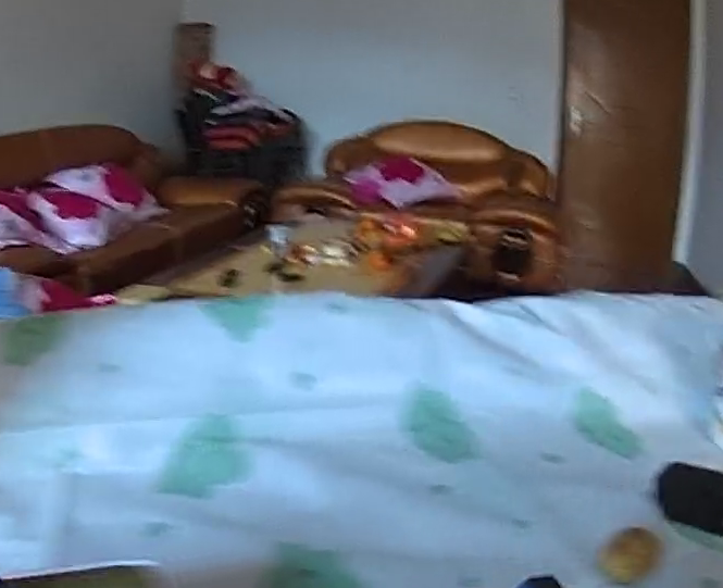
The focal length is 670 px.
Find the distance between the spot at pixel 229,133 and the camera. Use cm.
Around 402.3 centimetres.

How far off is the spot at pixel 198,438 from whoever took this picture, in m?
Somewhere near 0.366 metres.

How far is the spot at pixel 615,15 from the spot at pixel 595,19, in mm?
Estimated: 144 millimetres.

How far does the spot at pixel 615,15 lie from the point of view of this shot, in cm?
I'd estimate 384.7 centimetres.

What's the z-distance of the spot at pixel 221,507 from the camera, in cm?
Around 31.8 centimetres.

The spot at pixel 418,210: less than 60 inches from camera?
No

